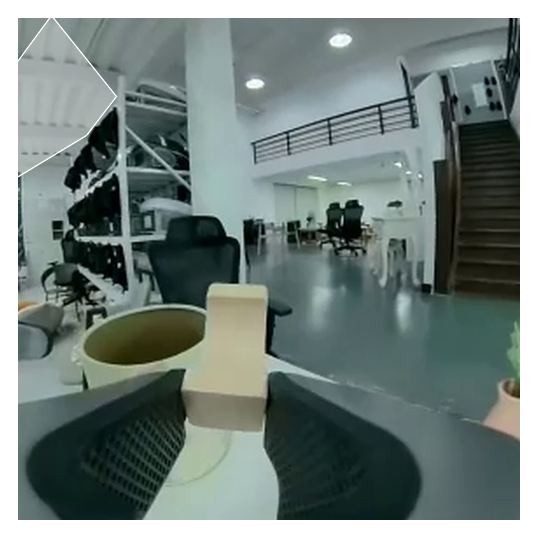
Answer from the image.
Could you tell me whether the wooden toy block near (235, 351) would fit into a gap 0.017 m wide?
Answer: nope
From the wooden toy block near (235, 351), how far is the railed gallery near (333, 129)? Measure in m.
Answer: 6.75 m
